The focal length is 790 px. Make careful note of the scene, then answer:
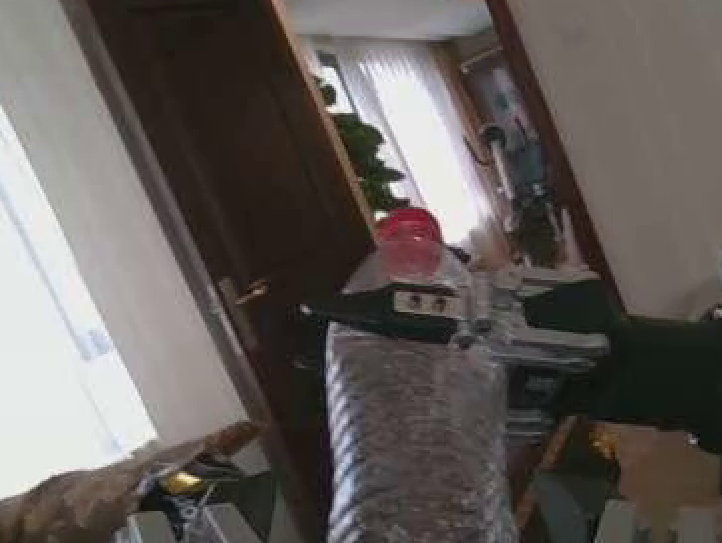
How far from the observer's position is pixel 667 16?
7.788 feet

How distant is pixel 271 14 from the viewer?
2936mm

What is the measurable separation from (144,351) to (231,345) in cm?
39.0

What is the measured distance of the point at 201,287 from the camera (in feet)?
7.903

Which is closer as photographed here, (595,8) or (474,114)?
(595,8)

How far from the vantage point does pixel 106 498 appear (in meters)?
1.547

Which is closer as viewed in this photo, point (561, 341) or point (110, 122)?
point (561, 341)

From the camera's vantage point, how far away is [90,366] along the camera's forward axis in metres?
3.134

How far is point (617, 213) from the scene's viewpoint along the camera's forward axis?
2579 millimetres

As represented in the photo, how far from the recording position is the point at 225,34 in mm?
2710

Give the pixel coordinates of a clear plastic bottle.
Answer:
[416, 444]

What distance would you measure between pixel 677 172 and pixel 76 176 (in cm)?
189.3

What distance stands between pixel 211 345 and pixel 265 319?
188 millimetres

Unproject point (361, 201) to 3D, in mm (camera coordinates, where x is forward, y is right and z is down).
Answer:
(3110, 1, -272)

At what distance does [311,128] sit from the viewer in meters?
2.911

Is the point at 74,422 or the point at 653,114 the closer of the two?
the point at 653,114

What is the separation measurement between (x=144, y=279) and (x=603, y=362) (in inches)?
92.04

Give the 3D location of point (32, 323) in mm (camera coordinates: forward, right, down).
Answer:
(2977, -1242, 196)
